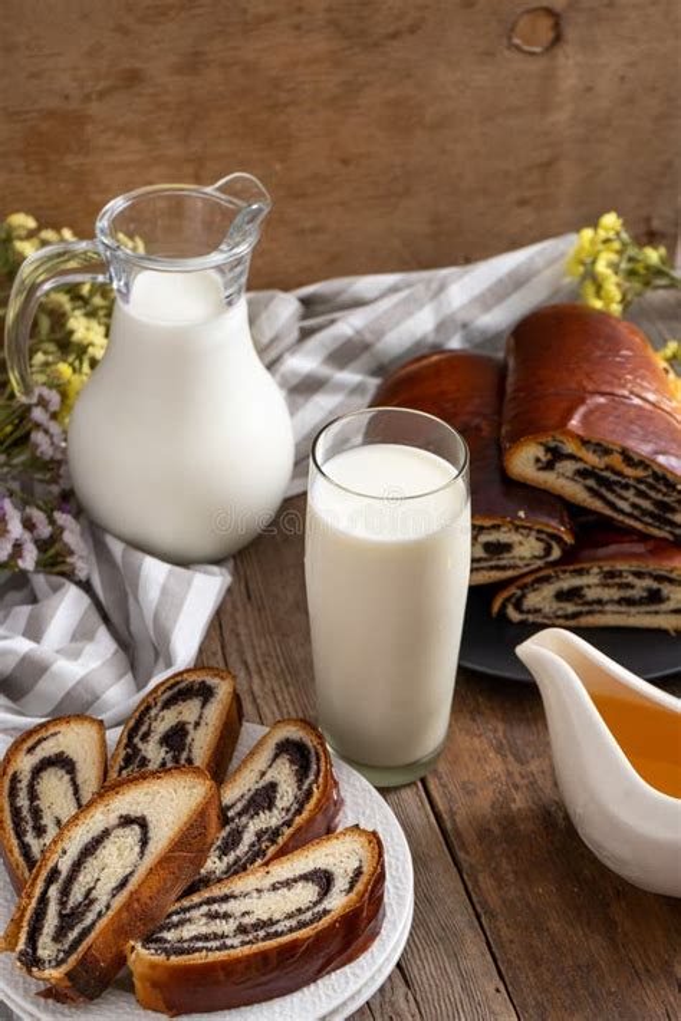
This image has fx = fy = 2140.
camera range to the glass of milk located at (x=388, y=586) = 84.3 cm
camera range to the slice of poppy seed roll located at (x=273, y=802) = 83.9 cm
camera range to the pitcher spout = 96.3 cm
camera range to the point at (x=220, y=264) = 92.0 cm
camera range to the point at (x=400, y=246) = 118.2 cm
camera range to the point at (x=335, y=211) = 115.3 cm
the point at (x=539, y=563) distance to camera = 95.8 cm
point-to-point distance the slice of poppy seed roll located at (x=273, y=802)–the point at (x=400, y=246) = 43.4 cm
